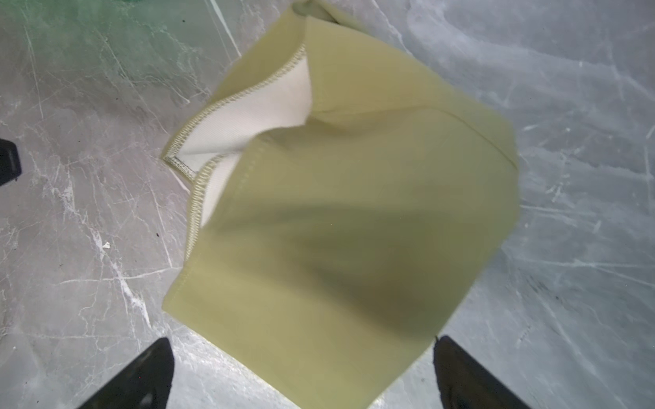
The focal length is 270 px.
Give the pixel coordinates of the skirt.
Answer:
(343, 216)

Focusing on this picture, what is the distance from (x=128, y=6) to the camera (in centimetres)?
26.9

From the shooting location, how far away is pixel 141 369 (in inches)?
2.90

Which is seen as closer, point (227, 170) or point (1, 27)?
point (227, 170)

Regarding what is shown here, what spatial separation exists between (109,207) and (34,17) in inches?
9.68

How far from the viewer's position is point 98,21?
0.268m

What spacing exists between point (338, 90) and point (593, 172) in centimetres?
22.2

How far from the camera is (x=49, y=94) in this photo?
0.851 ft

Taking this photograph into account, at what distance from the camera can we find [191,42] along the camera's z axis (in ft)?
0.851

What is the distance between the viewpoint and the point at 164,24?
263mm

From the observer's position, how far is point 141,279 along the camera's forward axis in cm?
23.1

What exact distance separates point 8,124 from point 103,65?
4.92 inches

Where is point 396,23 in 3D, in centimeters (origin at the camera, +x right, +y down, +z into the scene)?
(6.3, -16.0, 25.3)

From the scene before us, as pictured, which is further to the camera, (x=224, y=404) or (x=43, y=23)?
(x=43, y=23)

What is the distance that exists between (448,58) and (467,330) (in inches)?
8.50

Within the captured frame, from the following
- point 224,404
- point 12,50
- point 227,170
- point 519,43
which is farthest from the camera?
point 12,50

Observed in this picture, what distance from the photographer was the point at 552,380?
212mm

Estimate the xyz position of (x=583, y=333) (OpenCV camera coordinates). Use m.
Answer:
(0.186, 0.089, 0.216)
